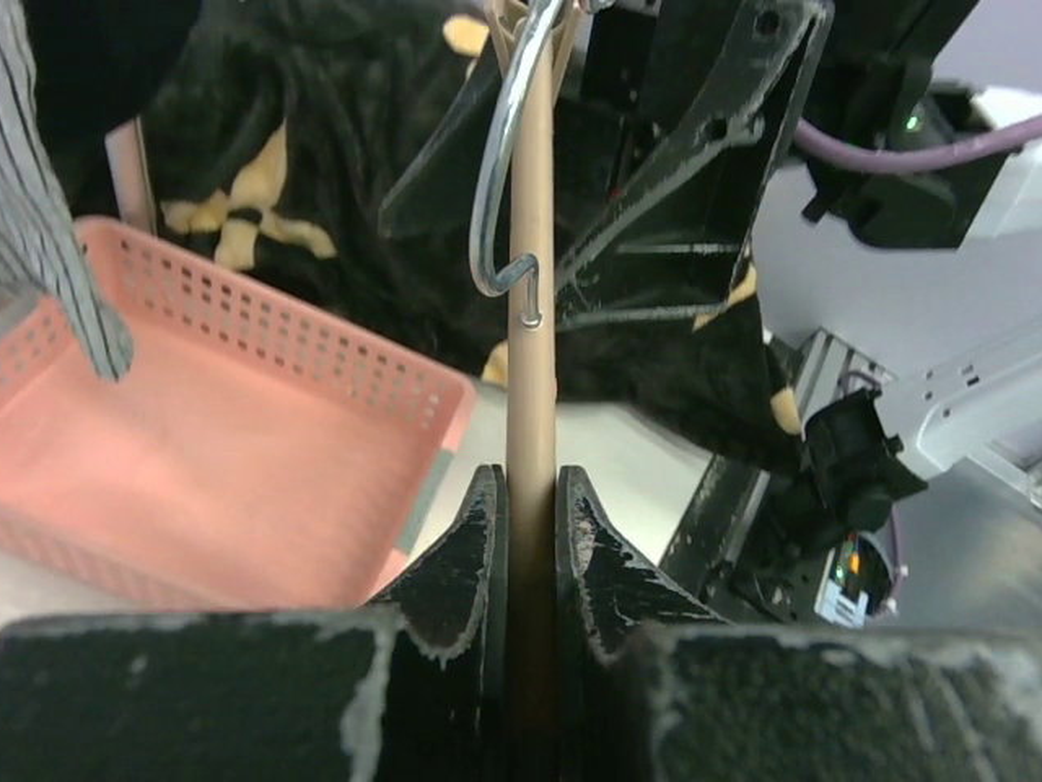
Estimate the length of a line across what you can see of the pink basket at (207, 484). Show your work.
Actual size ≈ 21.6 cm
Edge pixels: (82, 578), (216, 267)
Size in pixels = √((216 − 82)² + (578 − 267)²) = 339 px
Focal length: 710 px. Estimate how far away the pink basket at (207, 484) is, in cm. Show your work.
Depth = focal length × actual size / size in pixels = 710 × 21.6 / 339 = 45.2 cm
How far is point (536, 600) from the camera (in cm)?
11.0
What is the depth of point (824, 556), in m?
0.608
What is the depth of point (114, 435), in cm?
46.9
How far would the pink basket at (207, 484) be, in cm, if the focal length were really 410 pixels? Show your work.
Depth = focal length × actual size / size in pixels = 410 × 21.6 / 339 = 26.1 cm
